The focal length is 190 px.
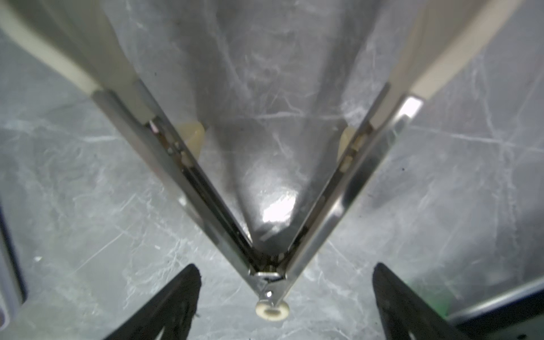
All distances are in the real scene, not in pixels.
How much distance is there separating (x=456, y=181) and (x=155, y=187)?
6.96 inches

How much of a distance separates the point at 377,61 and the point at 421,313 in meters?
0.094

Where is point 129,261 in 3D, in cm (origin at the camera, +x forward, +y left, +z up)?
(14.1, 11.5, -6.7)

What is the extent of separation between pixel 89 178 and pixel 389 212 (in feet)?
0.610

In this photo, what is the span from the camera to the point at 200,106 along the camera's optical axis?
3.92 inches

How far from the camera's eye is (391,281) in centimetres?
7.7

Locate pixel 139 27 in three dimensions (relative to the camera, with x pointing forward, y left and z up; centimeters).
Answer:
(8.8, 6.8, 6.0)

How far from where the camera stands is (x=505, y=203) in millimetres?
110

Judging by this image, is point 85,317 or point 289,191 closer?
point 289,191

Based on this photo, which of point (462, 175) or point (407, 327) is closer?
point (407, 327)

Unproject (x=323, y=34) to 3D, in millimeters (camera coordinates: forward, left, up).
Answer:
(86, -17, 55)

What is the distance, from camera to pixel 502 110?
9.3 centimetres

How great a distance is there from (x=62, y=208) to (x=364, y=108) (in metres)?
0.198

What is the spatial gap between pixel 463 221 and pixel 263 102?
13.6 centimetres

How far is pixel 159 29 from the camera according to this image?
88 millimetres

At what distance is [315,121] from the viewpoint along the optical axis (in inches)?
3.92

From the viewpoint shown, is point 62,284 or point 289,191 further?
point 62,284

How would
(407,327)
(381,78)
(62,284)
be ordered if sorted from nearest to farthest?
(407,327) < (381,78) < (62,284)

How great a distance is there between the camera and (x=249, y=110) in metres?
0.099

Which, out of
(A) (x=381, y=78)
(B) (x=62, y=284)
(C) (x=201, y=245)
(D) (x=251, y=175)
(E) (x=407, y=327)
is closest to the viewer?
(E) (x=407, y=327)

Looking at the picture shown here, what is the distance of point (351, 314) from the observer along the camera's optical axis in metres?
0.149

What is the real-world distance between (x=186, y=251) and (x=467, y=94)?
186 millimetres

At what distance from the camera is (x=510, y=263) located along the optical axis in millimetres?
125
